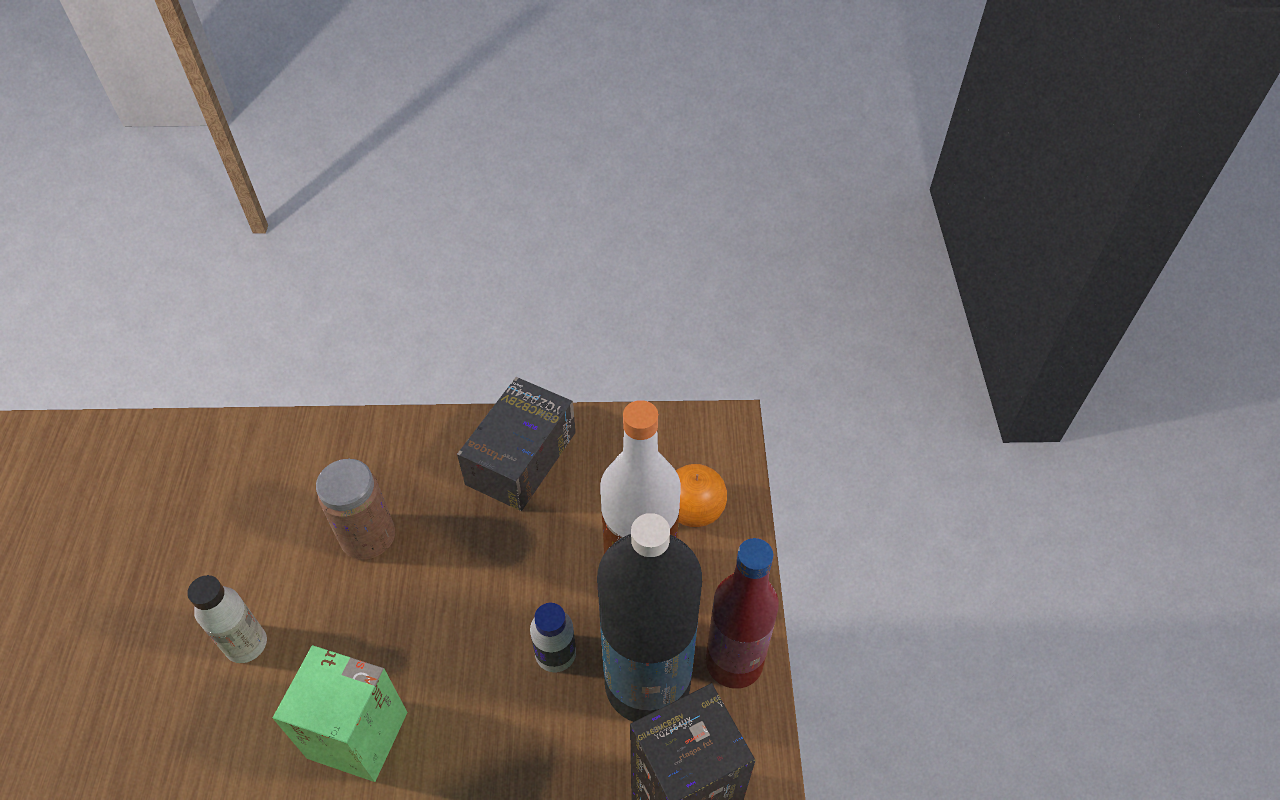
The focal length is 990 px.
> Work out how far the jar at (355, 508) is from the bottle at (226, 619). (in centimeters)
Around 15.9 centimeters
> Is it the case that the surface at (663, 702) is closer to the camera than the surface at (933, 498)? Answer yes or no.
Yes
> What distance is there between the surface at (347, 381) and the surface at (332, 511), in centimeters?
Around 130.9 centimeters
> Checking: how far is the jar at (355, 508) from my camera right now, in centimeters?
Around 101.8 centimeters
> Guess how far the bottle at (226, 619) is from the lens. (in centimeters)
Around 95.7 centimeters
